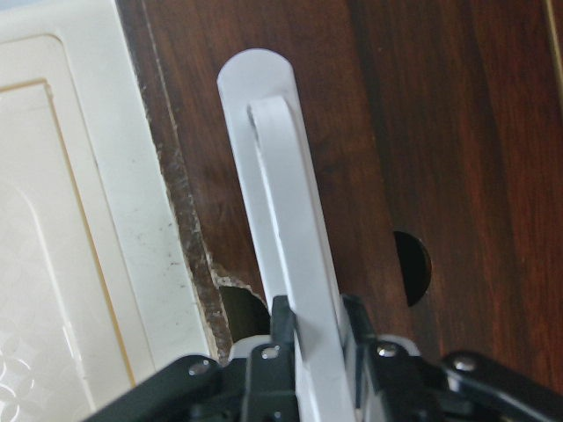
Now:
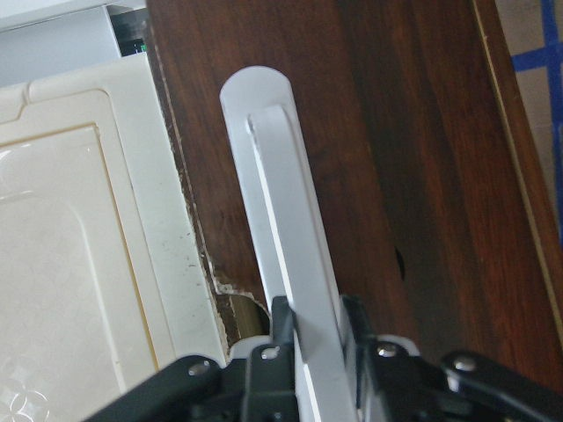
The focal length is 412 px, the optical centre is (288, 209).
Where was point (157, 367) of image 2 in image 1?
[133, 382]
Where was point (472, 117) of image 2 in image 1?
[524, 85]
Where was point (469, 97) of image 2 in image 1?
[522, 59]
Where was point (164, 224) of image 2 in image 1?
[140, 212]
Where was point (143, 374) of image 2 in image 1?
[116, 390]
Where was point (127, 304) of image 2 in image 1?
[94, 310]
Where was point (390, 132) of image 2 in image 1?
[423, 101]
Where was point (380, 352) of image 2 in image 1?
on the gripper
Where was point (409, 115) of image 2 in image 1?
[448, 81]
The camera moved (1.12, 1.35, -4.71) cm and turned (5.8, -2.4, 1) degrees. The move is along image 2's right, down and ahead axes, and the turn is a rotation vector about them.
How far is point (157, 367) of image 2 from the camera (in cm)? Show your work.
In image 1: (133, 382)
Lens distortion: small
Without the rotation = (133, 382) rotated by (-5.8, 2.4, -1) degrees = (149, 433)
Parallax in y = 433 - 367 = 66 px
Pixels from centre = 433 - 209 = 224 px
Depth = (focal length * move down - pixels from centre * move ahead) / parallax = (412 * 1.35 - 224 * (-4.71)) / 66 = (556.2 - (-1055.04)) / 66 = 1611.24 / 66 = 24.4 cm
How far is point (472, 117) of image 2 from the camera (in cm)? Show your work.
In image 1: (524, 85)
Lens distortion: small
Without the rotation = (524, 85) rotated by (-5.8, 2.4, -1) degrees = (539, 123)
Parallax in x = 539 - 472 = 67 px
Pixels from centre = 539 - 288 = 251 px
Depth = (focal length * move right - pixels from centre * move ahead) / parallax = (412 * 1.12 - 251 * (-4.71)) / 67 = (461.44 - (-1182.21)) / 67 = 1643.65 / 67 = 24.5 cm
